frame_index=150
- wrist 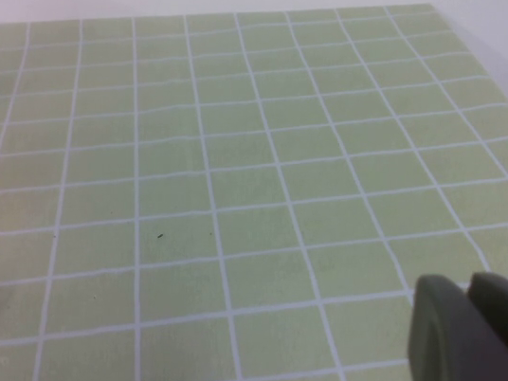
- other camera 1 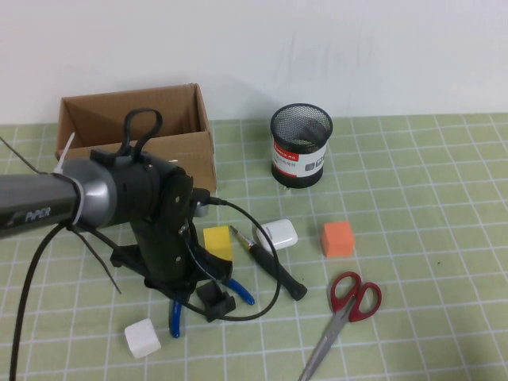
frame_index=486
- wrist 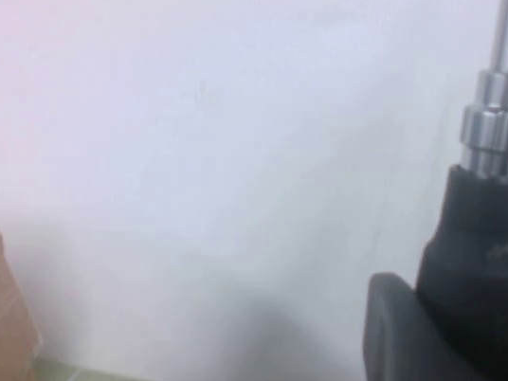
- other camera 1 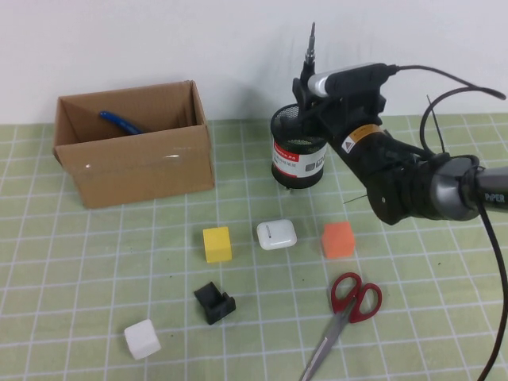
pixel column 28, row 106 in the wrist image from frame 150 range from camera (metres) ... 0.48
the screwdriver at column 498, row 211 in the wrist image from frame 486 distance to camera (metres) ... 0.10
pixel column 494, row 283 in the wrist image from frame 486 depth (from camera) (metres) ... 0.10
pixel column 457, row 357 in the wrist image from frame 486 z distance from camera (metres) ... 0.08
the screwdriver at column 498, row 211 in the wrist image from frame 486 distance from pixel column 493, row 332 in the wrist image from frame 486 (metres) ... 0.02
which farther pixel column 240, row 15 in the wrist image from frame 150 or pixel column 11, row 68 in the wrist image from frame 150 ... pixel column 240, row 15 in the wrist image from frame 150
